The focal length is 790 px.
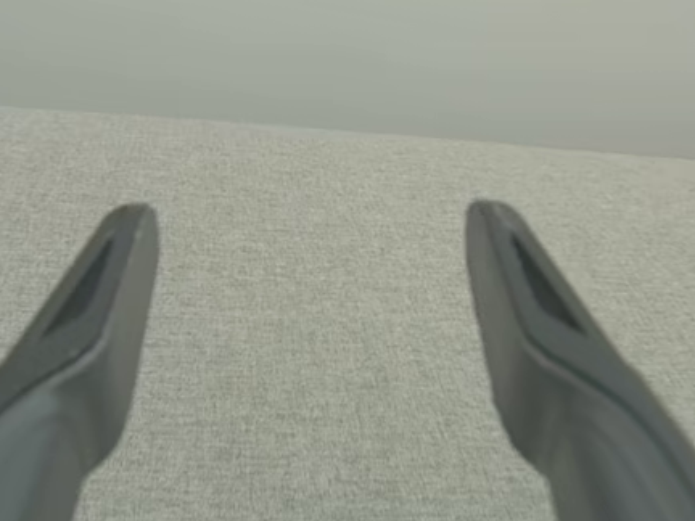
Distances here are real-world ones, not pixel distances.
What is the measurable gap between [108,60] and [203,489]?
507 millimetres

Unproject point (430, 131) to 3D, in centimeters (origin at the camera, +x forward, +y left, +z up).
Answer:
(72.7, -7.7, 12.1)

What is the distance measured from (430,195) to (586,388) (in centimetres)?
33.2

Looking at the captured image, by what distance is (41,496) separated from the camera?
7.1 cm

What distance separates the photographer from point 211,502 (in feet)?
0.786

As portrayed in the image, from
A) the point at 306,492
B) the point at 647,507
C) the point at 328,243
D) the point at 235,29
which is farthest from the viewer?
the point at 235,29

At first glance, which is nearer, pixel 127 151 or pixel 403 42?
pixel 127 151

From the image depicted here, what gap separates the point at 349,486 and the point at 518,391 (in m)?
0.176

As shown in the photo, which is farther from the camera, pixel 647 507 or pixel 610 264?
pixel 610 264

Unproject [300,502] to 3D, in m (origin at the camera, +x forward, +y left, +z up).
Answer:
(0.245, 0.014, -0.073)

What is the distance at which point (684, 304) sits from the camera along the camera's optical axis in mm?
363

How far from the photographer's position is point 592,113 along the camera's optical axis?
729 mm

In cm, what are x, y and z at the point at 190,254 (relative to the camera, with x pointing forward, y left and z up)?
(32.7, 6.5, 0.3)

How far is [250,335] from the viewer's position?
0.295 metres

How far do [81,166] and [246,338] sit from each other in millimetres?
144

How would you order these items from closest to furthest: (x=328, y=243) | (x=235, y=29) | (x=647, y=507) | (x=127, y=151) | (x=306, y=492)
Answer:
1. (x=647, y=507)
2. (x=306, y=492)
3. (x=328, y=243)
4. (x=127, y=151)
5. (x=235, y=29)

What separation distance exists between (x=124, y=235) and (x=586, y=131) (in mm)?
700

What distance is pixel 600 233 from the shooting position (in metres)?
0.405

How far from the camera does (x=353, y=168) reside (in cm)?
42.2

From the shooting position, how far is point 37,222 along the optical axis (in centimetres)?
32.7

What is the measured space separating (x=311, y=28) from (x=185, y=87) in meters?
0.124

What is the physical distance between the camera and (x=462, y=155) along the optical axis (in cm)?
46.9

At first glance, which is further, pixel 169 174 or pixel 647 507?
pixel 169 174
